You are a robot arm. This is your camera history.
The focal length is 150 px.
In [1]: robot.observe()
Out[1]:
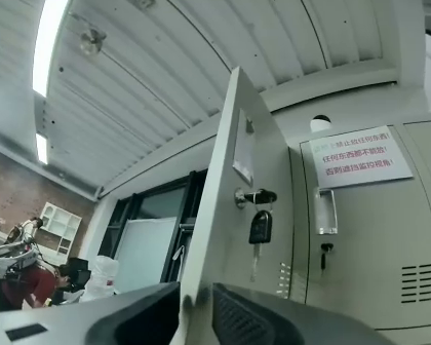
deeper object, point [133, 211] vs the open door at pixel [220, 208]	Point [133, 211]
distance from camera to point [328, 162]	0.3 m
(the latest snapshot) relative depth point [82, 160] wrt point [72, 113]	1.0 m
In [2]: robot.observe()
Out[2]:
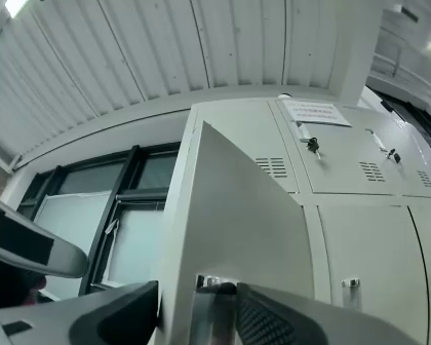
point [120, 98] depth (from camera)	1.6 m
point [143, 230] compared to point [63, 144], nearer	Point [143, 230]
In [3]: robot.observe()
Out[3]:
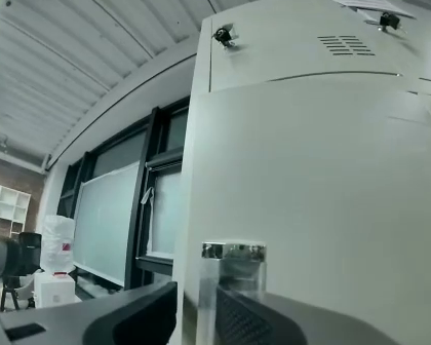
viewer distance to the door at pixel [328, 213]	0.1 m
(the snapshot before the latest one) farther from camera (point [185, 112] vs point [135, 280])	Point [185, 112]
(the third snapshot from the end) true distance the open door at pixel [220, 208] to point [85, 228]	4.9 m
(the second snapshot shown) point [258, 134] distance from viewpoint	0.4 m
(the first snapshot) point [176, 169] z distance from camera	2.0 m
